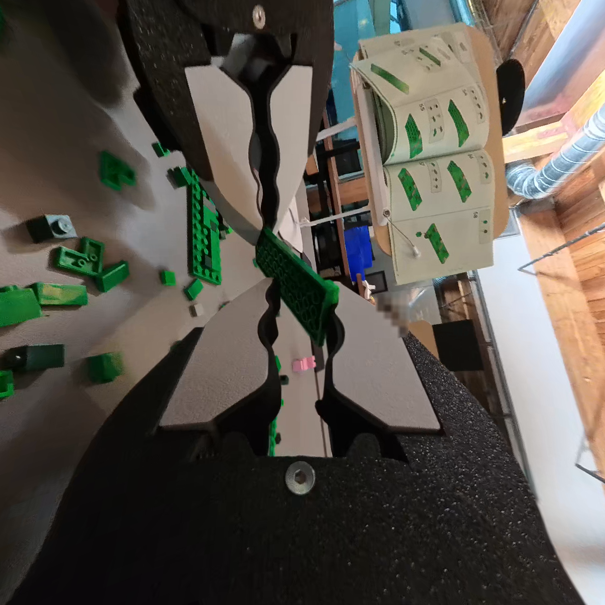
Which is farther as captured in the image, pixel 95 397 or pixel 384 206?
pixel 384 206

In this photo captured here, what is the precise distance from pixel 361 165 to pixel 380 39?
3.130 metres

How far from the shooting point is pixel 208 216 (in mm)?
192

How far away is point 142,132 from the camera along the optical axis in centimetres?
14.9

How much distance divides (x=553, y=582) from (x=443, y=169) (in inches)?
18.84

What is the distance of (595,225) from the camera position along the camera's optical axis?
2.831 metres

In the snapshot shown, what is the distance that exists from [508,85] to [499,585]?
2.399 metres

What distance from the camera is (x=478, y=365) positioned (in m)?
1.393

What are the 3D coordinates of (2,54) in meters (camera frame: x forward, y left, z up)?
(0.090, 0.107, 0.088)

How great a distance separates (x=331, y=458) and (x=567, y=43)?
300.0 cm

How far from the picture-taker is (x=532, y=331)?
325.0 cm

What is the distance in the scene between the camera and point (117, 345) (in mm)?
113

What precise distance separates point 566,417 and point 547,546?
14.786 feet

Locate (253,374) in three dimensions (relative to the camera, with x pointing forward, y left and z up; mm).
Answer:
(75, 14, -21)

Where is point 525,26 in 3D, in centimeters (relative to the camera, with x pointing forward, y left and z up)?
(294.8, -259.3, 320.8)

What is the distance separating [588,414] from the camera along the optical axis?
2.956 metres

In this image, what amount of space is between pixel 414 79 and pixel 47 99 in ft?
1.418

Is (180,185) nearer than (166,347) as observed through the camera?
No

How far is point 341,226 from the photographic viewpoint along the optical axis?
1811mm

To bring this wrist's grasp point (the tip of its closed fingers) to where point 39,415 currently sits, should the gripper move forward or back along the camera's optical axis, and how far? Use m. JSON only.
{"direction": "back", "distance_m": 0.060}

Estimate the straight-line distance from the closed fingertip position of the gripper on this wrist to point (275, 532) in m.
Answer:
0.112

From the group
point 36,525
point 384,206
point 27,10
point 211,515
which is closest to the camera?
point 211,515

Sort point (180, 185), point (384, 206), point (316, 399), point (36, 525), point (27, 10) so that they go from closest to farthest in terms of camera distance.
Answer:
1. point (36, 525)
2. point (27, 10)
3. point (180, 185)
4. point (384, 206)
5. point (316, 399)

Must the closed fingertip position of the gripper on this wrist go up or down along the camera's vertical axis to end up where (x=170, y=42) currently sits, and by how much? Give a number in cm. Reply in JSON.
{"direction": "up", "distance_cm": 7.9}

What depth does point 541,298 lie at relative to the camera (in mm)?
3270

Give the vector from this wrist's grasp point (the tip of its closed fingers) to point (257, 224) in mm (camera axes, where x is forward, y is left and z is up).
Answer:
(8, 27, 37)

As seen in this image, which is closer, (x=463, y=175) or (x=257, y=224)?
(x=257, y=224)
